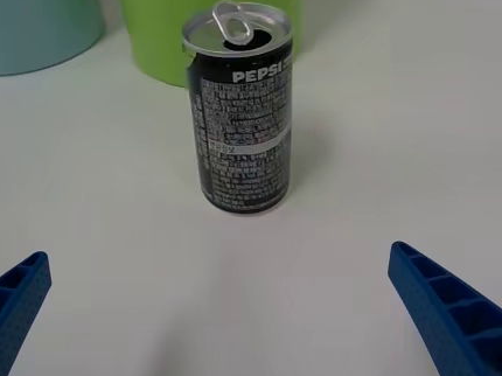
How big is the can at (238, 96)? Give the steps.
Actual span ≈ 11.0 cm
Edge pixels: (238, 4), (238, 213)
Span in pixels = 213 - 4 = 209 px
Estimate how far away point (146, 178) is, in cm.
28.4
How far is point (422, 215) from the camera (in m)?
0.244
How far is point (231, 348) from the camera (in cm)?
19.6
